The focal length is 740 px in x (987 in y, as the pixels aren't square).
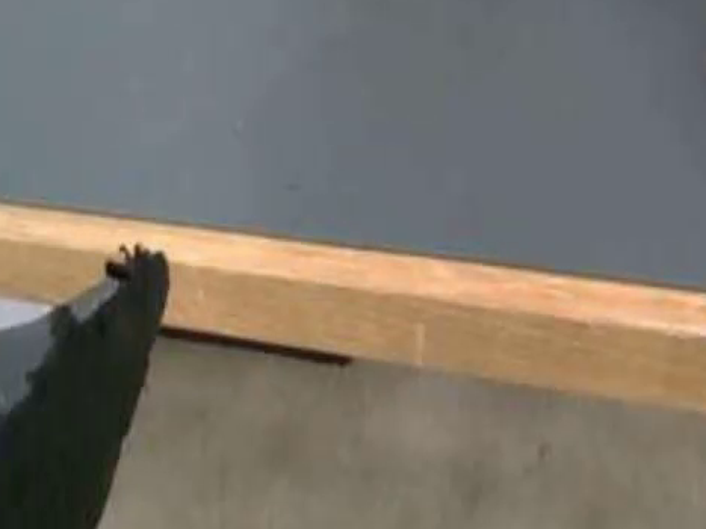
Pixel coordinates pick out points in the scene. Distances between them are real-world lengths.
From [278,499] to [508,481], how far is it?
338 mm

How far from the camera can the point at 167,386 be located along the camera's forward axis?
1276 mm

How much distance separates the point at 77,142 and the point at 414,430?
898 millimetres

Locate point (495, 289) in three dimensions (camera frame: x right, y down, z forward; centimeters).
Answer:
(4.6, 0.6, 23.9)

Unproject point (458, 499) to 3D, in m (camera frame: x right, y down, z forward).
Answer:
(0.155, 0.257, 1.066)

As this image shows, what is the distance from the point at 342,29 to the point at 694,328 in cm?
18.8

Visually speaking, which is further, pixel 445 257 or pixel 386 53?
pixel 386 53

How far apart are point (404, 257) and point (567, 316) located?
5.6 cm

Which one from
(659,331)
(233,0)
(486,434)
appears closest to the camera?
(659,331)

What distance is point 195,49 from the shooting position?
34.6cm

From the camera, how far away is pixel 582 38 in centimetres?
31.2

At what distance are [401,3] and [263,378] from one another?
95.6 cm

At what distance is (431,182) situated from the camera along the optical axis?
26.8 cm

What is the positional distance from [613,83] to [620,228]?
6.7 centimetres

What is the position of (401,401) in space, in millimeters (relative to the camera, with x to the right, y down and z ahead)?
(79, 167, 1192)

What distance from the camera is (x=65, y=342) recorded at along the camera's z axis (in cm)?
9.9

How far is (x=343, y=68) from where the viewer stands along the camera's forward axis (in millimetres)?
320

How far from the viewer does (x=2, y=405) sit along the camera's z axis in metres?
0.088

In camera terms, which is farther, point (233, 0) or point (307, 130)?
point (233, 0)

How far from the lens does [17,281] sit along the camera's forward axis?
0.299 meters

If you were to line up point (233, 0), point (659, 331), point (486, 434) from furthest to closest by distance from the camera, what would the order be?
point (486, 434)
point (233, 0)
point (659, 331)

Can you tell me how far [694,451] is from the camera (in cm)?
106.8

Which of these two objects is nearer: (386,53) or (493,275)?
(493,275)
